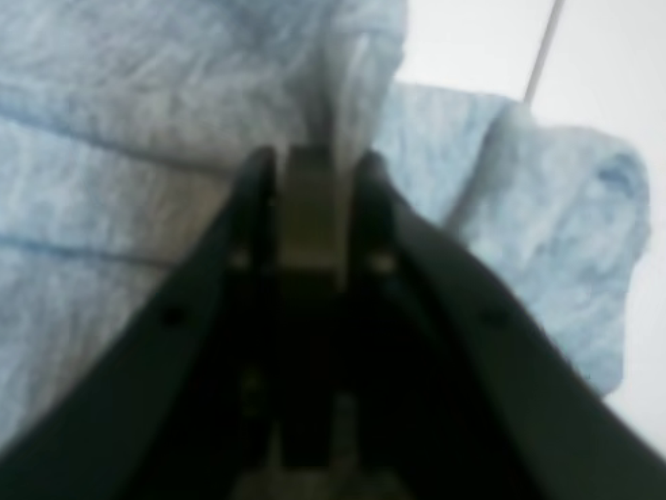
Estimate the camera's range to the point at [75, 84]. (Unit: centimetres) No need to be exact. Approx. 13 cm.
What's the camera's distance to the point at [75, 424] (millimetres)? Approx. 68 mm.
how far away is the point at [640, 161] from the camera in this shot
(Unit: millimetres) Approx. 131 mm.
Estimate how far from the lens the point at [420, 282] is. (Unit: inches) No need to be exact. Approx. 4 in.
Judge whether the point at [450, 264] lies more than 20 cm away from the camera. No.
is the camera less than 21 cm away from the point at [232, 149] Yes.
